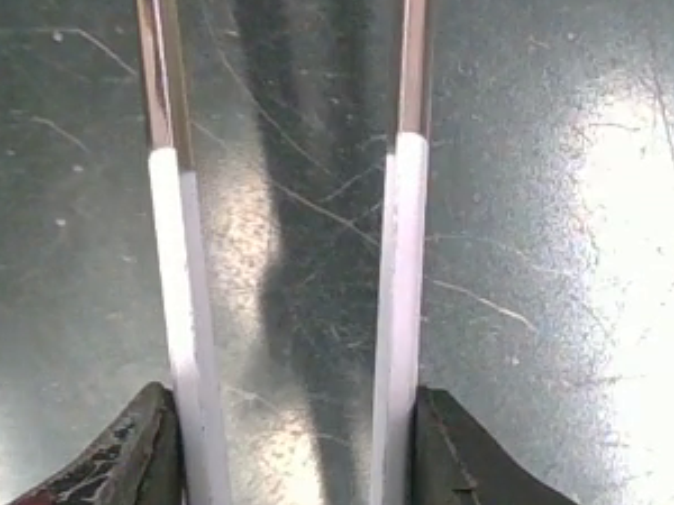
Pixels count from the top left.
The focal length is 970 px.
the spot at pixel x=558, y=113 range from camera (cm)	19
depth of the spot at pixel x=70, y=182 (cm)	20
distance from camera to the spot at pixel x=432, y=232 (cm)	20
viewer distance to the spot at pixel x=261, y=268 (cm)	20
